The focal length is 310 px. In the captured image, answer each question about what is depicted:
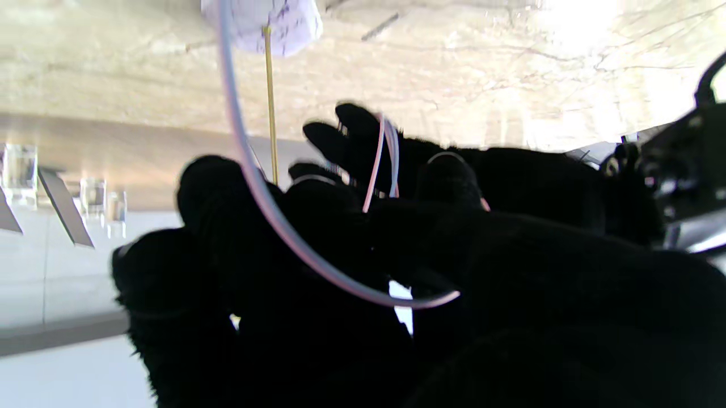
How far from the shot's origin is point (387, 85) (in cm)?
41.7

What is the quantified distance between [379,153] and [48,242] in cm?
49.7

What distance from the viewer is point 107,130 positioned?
0.452m

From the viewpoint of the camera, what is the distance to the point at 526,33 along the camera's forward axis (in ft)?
1.093

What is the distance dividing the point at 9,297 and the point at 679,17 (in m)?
0.854

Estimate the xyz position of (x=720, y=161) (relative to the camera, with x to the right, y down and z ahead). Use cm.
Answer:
(12.8, -1.5, 10.8)

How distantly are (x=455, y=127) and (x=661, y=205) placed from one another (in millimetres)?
497

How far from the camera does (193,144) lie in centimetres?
51.8

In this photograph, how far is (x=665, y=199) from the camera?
12.9 cm

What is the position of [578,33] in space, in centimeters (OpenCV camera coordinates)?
(24.2, -19.1, 34.3)

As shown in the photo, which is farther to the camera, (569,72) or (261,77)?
(569,72)

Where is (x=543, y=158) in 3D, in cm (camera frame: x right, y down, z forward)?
(10.0, -2.5, 17.1)

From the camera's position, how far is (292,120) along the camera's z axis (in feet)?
1.622

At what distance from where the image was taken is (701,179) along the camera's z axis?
114 mm

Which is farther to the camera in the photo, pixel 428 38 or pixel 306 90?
pixel 306 90

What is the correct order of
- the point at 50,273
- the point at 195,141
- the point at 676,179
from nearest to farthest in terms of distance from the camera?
1. the point at 676,179
2. the point at 50,273
3. the point at 195,141

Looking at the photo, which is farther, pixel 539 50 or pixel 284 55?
pixel 539 50

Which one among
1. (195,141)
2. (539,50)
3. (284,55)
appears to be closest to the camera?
(284,55)

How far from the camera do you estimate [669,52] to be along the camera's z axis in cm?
39.7

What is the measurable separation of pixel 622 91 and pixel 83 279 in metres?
0.867

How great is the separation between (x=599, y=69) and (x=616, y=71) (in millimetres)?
28

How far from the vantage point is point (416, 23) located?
302 millimetres

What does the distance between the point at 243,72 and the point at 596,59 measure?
1.456ft
